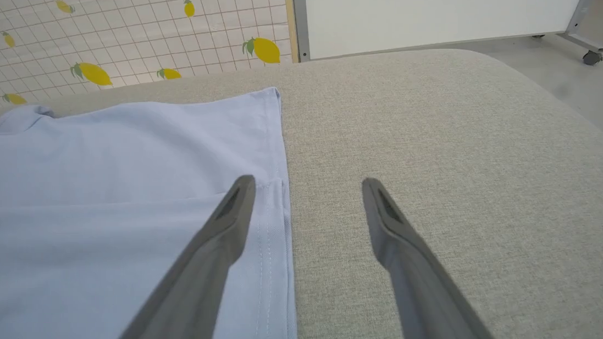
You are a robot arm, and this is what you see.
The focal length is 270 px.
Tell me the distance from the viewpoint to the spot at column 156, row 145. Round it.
Around 28 centimeters.

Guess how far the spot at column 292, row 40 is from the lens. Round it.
Around 86 centimeters.

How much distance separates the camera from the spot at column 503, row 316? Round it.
Around 16 centimeters.

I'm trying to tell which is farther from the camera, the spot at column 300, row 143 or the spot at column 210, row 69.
The spot at column 210, row 69.

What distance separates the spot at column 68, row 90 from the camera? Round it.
Around 91 centimeters.

